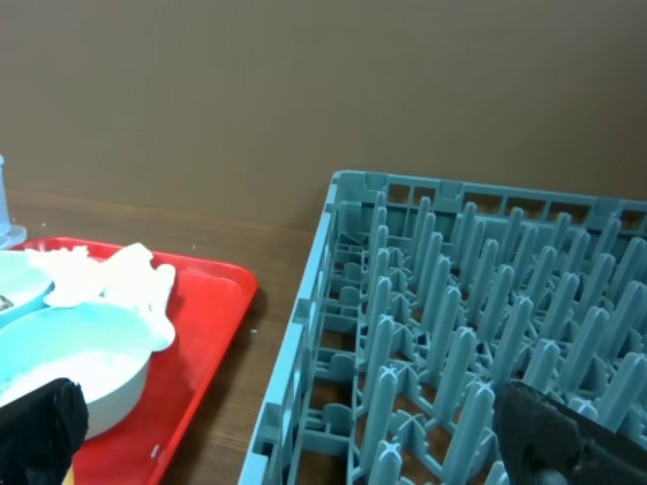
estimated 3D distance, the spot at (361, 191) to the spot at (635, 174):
33cm.
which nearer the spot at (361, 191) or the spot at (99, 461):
The spot at (99, 461).
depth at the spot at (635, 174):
55cm.
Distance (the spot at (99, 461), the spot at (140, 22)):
52cm.
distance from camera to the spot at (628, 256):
50cm.
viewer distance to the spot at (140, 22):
55cm.
